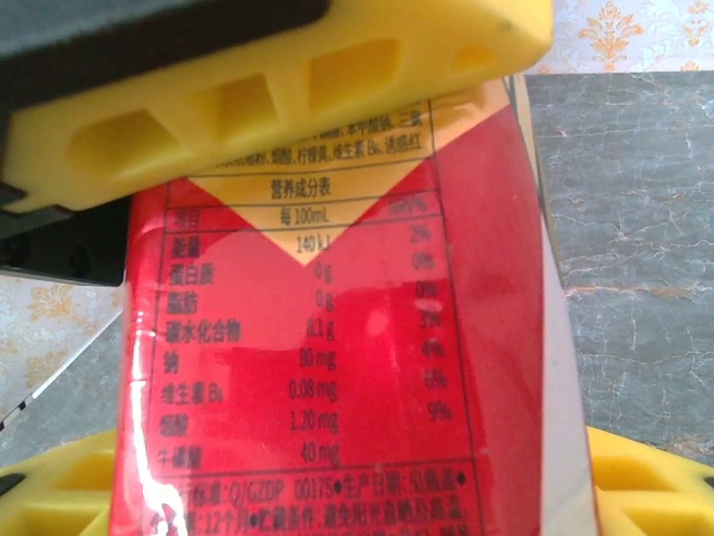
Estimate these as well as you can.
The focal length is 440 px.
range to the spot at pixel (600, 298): 12 in
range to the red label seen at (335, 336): 2 in
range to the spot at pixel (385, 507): 2 in
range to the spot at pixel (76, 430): 17 in
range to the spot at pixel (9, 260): 3 in
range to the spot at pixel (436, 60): 2 in
